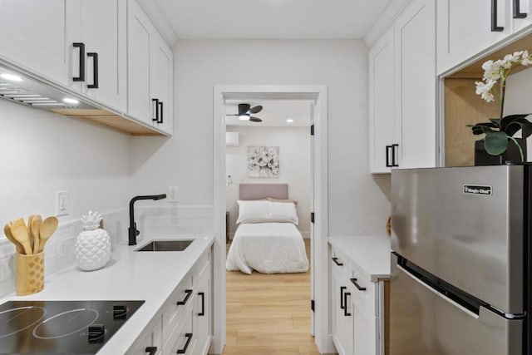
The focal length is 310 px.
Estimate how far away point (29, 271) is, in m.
1.188
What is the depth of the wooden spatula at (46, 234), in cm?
125.8
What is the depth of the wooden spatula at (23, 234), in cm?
118.4
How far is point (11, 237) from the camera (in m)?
1.159
